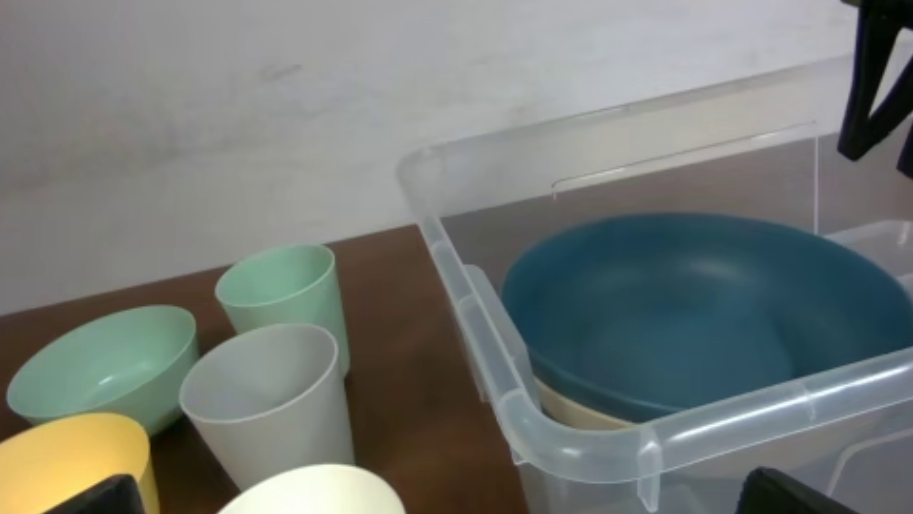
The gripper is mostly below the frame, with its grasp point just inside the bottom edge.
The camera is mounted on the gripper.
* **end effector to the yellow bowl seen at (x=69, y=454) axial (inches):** 8
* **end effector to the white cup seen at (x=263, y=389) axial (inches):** 8
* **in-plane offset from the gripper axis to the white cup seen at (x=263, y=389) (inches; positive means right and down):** (-4, 5)
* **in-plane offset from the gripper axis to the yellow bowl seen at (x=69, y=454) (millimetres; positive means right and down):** (-211, 160)
